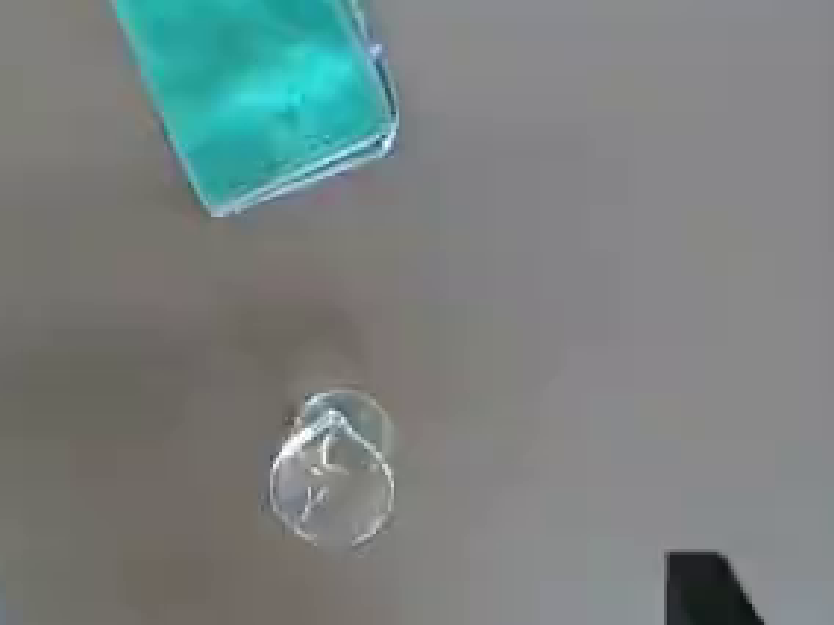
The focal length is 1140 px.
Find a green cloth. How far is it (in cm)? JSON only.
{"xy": [239, 10], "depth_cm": 56.9}
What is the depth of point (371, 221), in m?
0.599
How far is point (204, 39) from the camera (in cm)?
57.2
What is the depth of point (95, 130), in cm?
59.4
